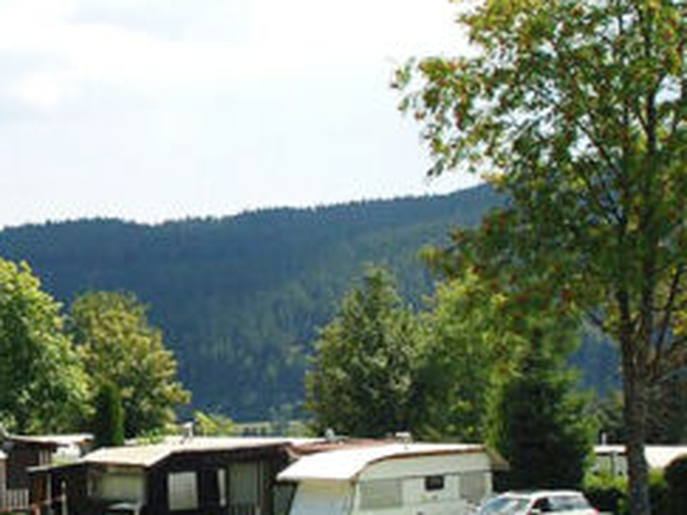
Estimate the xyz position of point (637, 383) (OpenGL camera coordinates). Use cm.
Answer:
(422, -186, -2364)

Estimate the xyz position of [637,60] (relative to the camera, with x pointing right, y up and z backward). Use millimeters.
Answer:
(3983, 2718, -22457)

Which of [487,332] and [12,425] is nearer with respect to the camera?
[487,332]

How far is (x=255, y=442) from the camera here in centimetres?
4203

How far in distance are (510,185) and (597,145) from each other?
134cm

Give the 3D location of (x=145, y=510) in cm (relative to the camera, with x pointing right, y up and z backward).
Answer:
(-542, -700, -4199)

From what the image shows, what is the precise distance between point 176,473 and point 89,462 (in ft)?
9.34

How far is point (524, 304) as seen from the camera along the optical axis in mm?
23456

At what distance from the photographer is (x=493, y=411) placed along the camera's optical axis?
50.6 metres

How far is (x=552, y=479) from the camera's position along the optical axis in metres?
47.9

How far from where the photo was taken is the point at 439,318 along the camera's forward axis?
7321 centimetres

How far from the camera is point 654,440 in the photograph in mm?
72765

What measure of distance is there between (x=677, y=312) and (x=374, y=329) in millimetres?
49926

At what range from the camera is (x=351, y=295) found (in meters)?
74.6

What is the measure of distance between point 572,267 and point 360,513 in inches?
487

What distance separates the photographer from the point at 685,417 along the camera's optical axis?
68755 millimetres

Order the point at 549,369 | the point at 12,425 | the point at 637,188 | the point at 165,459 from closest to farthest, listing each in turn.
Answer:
the point at 637,188 → the point at 165,459 → the point at 549,369 → the point at 12,425

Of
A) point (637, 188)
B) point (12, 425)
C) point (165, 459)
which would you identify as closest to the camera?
point (637, 188)

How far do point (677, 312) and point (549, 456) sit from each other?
24757 millimetres

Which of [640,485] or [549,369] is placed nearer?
[640,485]

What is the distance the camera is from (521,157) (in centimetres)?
2356

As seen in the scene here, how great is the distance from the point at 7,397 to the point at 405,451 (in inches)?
1275

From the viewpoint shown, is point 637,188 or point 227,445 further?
point 227,445
